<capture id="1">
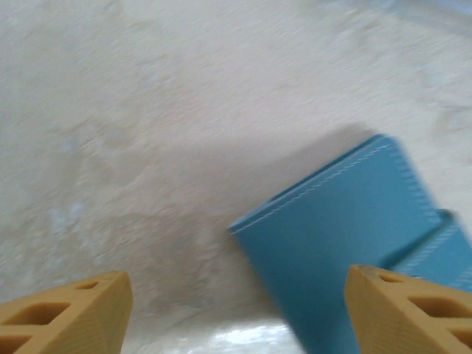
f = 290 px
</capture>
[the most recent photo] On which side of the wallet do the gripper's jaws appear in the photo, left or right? Left
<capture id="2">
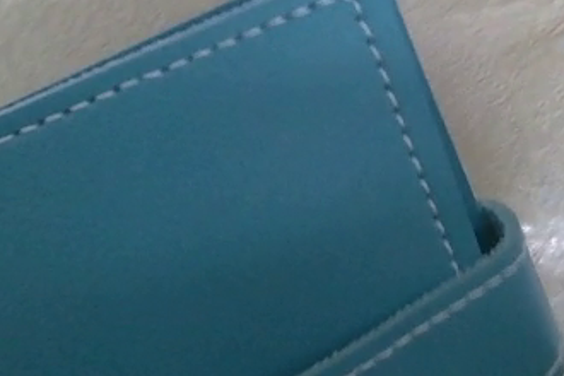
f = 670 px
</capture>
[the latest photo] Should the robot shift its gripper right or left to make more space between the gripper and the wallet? Right
